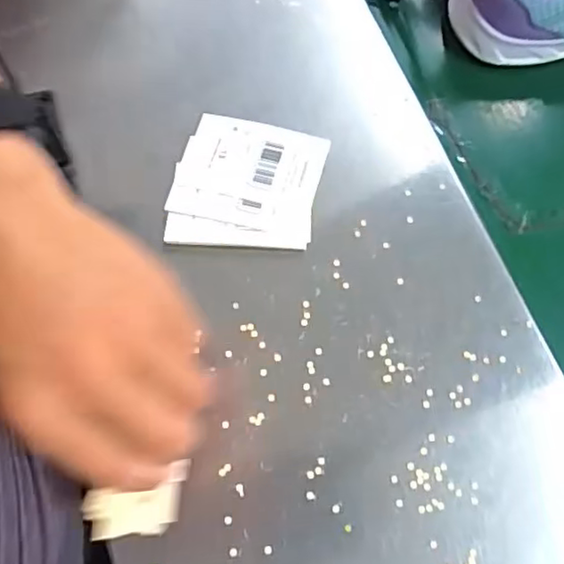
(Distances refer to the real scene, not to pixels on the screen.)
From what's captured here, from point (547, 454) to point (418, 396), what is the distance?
0.068 metres

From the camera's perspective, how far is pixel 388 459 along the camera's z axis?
1.009 ft

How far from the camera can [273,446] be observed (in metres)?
0.316

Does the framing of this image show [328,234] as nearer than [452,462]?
No

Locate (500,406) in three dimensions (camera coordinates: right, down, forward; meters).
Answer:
(0.110, 0.062, 0.312)

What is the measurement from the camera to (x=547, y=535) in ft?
0.967

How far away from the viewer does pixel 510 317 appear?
1.058 feet

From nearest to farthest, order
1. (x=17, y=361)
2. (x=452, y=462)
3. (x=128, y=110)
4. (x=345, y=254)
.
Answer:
(x=17, y=361) < (x=452, y=462) < (x=345, y=254) < (x=128, y=110)

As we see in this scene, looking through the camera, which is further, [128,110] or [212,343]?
[128,110]

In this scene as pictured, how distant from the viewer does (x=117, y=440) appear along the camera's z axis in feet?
0.765

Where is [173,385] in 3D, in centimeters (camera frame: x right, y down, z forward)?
(-4.0, 3.8, 23.7)

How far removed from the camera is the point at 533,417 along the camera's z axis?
0.309 m

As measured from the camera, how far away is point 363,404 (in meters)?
0.317

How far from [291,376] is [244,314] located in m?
0.042

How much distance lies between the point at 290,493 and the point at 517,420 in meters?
0.118

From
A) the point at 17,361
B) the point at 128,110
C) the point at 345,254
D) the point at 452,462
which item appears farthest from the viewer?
the point at 128,110

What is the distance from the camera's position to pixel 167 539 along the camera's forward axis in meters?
0.306

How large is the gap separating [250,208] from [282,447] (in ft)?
0.419

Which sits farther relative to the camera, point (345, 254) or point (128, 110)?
point (128, 110)

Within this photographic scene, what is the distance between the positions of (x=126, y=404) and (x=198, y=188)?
158mm

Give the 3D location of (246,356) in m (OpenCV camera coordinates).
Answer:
(-0.018, 0.038, 0.329)

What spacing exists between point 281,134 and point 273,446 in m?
0.171

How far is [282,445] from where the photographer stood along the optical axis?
0.316 metres
